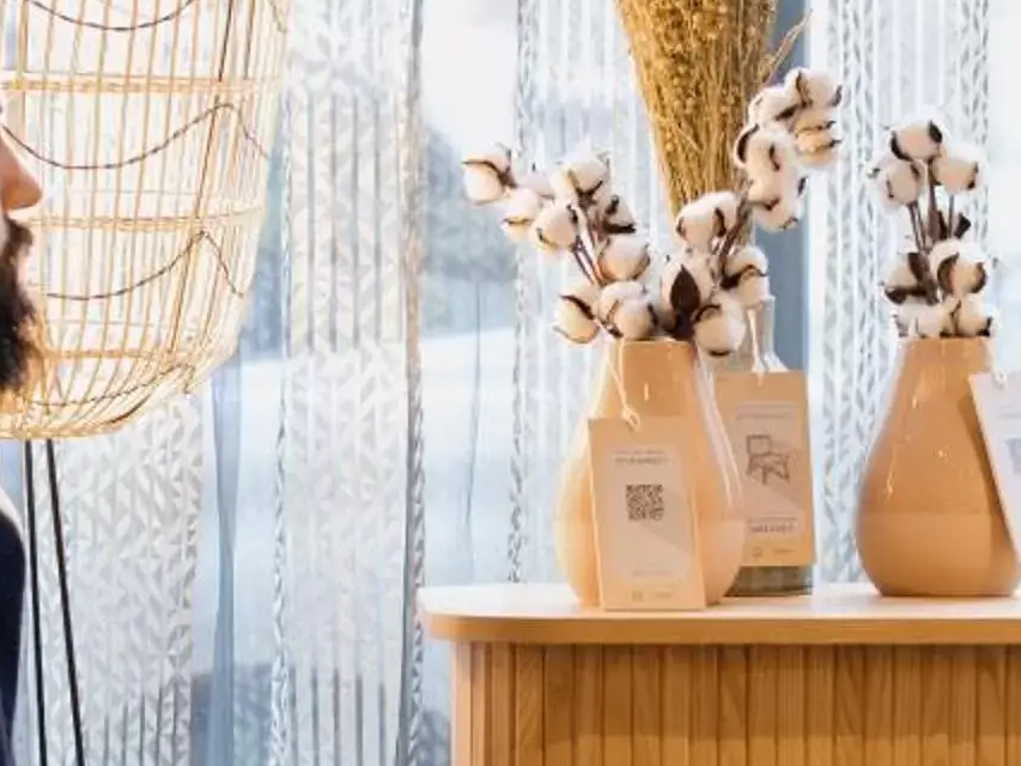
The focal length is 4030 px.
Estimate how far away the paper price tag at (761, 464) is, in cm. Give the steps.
Endpoints: (757, 367), (780, 590)
Real size ≈ 17.9 cm
Size in the image = √((780 - 757)² + (590 - 367)²) = 224 px
Depth = focal length × real size / size in the image = 4030 × 17.9 / 224 = 322.0 cm
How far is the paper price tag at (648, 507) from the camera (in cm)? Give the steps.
Endpoints: (639, 426), (653, 612)
Real size ≈ 14.3 cm
Size in the image = √((653 - 639)² + (612 - 426)²) = 187 px
Depth = focal length × real size / size in the image = 4030 × 14.3 / 187 = 308.2 cm
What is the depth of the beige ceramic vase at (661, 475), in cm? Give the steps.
Endpoints: (654, 337), (653, 614)
Real size ≈ 21.6 cm
Size in the image = √((654 - 653)² + (614 - 337)²) = 277 px
Depth = focal length × real size / size in the image = 4030 × 21.6 / 277 = 314.3 cm
